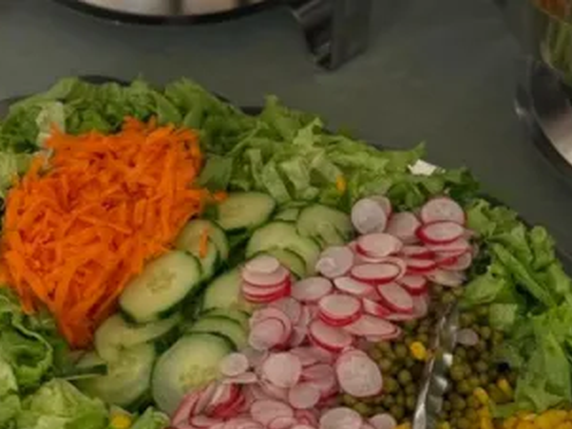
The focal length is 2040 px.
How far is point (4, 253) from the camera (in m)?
1.156
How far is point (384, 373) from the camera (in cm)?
111.1
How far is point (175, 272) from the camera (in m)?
1.155
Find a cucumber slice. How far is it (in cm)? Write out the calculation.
Pixel: (128, 335)
Endpoints: (95, 342), (179, 321)
Apparent span = √((179 − 95)² + (342 − 321)²) = 87 px
True span ≈ 4.8 cm
Distance = focal length × true span / apparent span = 2040 × 4.8 / 87 = 112.6 cm
